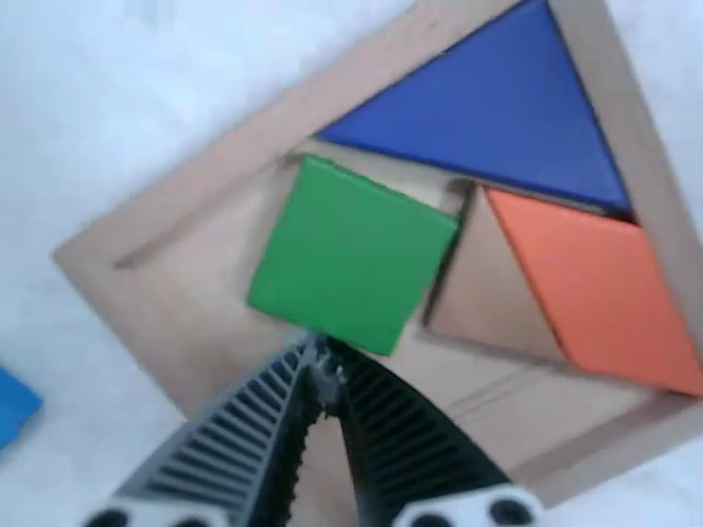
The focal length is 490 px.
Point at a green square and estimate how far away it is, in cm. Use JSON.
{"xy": [352, 254], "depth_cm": 10.8}
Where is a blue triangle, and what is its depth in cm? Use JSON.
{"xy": [494, 109], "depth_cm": 9.9}
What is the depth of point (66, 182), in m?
0.113
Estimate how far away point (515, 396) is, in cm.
12.8
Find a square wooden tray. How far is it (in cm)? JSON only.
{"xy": [166, 210], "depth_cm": 10.9}
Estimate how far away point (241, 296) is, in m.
0.120
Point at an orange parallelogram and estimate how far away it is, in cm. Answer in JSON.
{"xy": [599, 291], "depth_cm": 11.0}
